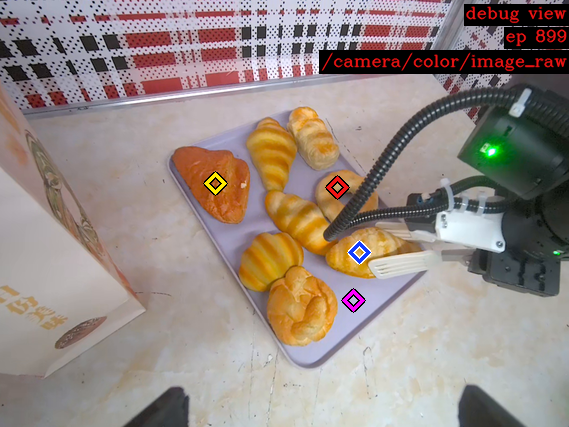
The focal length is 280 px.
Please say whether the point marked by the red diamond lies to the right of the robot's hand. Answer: Yes
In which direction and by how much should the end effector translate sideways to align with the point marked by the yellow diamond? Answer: Left by 0.147 m
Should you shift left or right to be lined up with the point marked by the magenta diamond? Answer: Right
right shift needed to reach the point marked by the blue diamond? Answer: Yes
